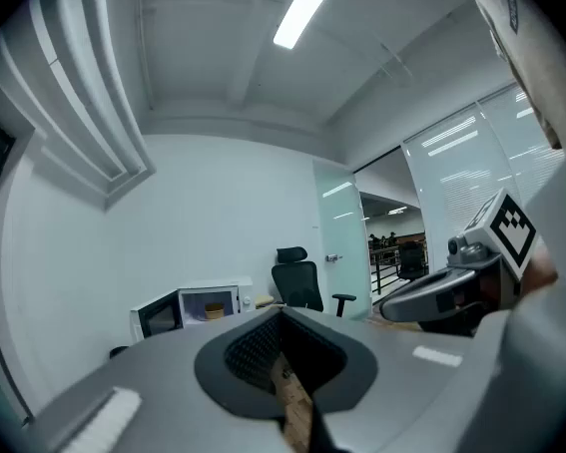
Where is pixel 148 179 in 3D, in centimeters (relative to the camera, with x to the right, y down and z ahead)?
(-132.3, -48.8, 116.9)

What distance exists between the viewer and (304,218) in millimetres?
1743

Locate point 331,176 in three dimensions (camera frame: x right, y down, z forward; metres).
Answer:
(0.705, -0.736, 2.084)

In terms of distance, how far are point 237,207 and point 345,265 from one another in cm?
149.4

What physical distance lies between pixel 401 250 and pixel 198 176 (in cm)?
330.8

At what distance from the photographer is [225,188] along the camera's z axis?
146.5cm

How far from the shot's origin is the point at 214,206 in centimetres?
138.1

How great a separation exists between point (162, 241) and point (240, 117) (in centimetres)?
189.3

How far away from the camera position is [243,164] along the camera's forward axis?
1605 millimetres

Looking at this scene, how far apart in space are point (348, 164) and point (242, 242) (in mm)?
2188

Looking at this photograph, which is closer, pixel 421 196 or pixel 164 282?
pixel 164 282

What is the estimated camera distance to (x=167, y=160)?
1281mm

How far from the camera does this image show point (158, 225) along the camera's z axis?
1136 millimetres

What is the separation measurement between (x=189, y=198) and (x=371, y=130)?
8.893ft

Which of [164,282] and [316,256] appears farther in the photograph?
[316,256]

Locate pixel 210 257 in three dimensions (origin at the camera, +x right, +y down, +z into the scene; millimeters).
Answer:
(-660, 280, 1265)

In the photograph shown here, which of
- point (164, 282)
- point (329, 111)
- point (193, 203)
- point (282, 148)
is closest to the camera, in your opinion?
point (164, 282)

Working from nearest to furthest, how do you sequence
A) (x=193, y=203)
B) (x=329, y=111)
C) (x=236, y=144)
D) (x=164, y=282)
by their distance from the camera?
1. (x=164, y=282)
2. (x=193, y=203)
3. (x=236, y=144)
4. (x=329, y=111)

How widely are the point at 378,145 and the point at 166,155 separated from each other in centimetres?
278.7

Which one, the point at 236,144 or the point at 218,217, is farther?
the point at 236,144

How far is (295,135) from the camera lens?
2.180 metres

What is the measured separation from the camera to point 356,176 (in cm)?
251.2

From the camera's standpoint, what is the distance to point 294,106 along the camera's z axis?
7.225 ft
